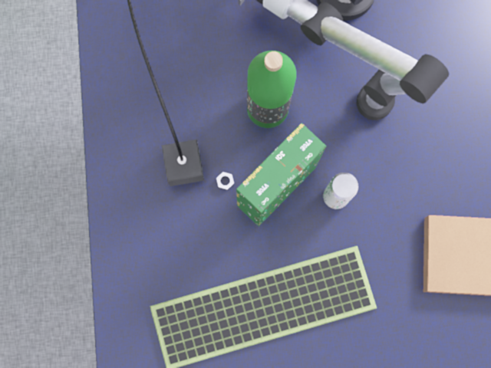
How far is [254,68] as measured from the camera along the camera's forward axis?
1.39m

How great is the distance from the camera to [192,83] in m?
1.65

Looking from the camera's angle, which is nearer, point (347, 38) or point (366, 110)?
point (347, 38)

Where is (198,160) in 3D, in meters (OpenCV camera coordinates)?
(-0.094, -0.047, 1.558)

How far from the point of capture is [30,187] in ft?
8.40

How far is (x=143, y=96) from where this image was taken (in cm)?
164.4

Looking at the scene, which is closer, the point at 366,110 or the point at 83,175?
the point at 366,110

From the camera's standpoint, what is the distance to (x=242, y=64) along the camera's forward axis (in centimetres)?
165.6

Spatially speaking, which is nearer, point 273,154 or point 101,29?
point 273,154

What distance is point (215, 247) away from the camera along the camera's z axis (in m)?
1.59

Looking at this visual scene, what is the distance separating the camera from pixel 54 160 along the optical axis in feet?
8.45

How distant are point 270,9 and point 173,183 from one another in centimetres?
40.1

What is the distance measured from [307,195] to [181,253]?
285 mm

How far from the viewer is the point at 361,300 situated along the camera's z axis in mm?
1558

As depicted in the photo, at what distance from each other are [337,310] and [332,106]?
1.391ft

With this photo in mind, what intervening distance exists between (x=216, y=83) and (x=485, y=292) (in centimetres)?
69.2

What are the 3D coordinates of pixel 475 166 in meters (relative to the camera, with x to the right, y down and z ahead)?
(0.477, -0.036, 1.622)
